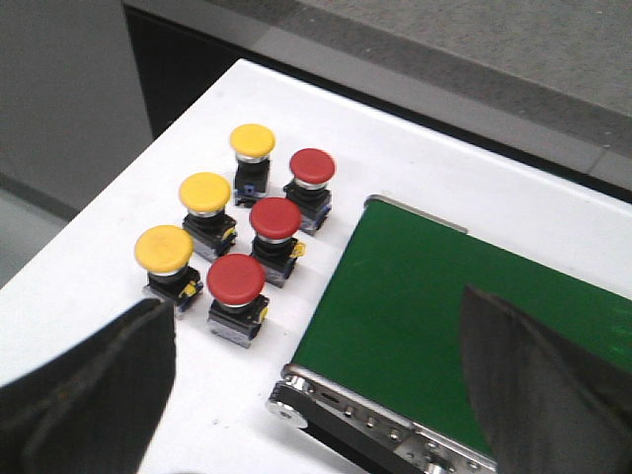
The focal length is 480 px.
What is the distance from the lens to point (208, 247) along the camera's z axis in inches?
15.34

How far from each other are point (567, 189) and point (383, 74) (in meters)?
0.229

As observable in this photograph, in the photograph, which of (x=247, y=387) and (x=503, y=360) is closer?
(x=503, y=360)

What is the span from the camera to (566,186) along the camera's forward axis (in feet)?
1.684

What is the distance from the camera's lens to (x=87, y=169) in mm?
1061

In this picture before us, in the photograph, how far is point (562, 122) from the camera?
478 mm

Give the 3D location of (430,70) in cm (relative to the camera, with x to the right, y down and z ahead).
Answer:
(11.6, -14.9, 50.0)

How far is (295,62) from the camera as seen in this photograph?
578 millimetres

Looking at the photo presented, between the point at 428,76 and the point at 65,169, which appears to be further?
the point at 65,169

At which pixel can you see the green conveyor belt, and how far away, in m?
(434, 306), 0.329 m

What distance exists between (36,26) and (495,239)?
0.735 m

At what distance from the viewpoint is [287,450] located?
0.328 metres

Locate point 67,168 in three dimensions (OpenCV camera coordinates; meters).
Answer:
(-0.562, -0.106, 1.101)

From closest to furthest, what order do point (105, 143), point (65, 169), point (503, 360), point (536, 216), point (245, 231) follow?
point (503, 360) → point (245, 231) → point (536, 216) → point (105, 143) → point (65, 169)

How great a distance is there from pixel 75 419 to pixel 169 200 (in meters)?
0.388

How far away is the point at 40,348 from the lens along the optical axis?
351 mm

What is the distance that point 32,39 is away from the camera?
0.781m

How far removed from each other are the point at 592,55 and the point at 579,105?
0.084 metres
